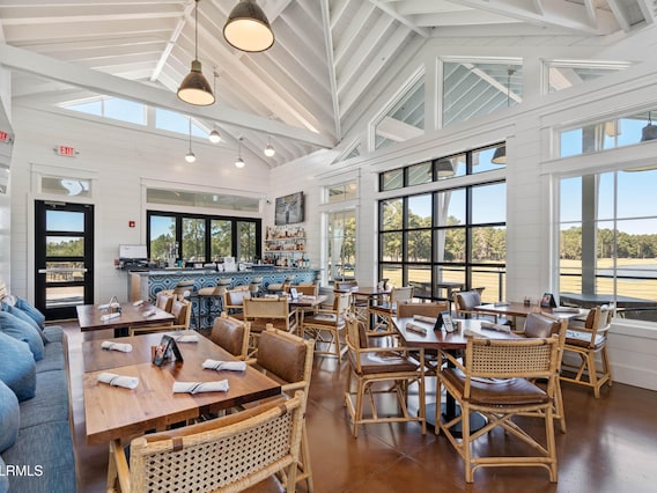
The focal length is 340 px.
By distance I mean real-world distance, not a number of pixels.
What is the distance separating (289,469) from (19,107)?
851cm

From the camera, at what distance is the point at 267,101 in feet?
24.9

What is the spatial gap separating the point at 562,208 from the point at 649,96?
1.39m

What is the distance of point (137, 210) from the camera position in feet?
25.4

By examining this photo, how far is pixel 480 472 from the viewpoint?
7.36 feet

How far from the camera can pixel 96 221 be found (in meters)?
7.21

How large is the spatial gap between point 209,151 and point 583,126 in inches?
304

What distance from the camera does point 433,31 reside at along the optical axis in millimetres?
5679

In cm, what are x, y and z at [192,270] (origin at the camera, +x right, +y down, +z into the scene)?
(-258, 45, 648)

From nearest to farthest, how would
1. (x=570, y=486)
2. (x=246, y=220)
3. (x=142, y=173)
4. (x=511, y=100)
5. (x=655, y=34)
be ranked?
(x=570, y=486), (x=655, y=34), (x=511, y=100), (x=142, y=173), (x=246, y=220)

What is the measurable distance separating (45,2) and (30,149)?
10.9 feet

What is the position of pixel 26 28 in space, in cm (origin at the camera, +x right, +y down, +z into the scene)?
(-431, -310, 483)

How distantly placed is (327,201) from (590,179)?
5.01 m

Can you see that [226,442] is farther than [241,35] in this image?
No

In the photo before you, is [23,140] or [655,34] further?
[23,140]

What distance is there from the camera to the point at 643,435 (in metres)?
2.70

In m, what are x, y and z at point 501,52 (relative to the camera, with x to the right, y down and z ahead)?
(2.45, -2.75, 4.93)

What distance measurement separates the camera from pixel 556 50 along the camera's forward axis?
174 inches

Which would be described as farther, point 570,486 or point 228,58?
point 228,58

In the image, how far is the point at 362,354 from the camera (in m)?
3.08

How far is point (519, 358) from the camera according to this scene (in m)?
2.17

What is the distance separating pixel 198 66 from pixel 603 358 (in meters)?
5.39

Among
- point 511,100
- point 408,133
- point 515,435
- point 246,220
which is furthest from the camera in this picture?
point 246,220
